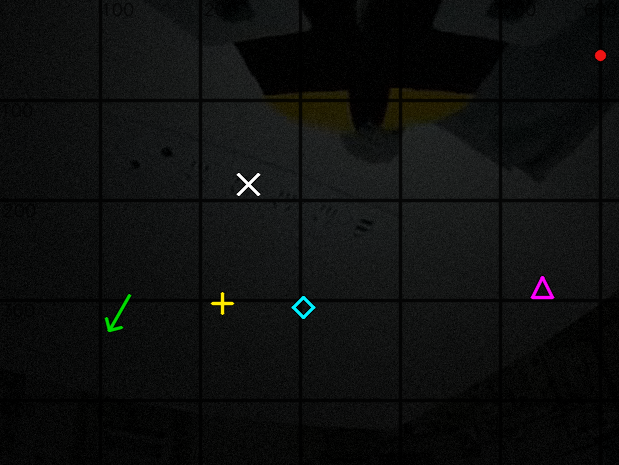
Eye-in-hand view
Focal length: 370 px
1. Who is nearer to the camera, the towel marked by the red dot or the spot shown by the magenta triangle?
the towel marked by the red dot
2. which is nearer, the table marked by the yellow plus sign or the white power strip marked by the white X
the white power strip
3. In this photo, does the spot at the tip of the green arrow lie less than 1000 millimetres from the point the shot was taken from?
yes
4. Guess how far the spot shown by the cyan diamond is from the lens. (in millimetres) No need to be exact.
around 461 millimetres
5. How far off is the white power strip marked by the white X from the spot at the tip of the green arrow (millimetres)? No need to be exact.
around 331 millimetres
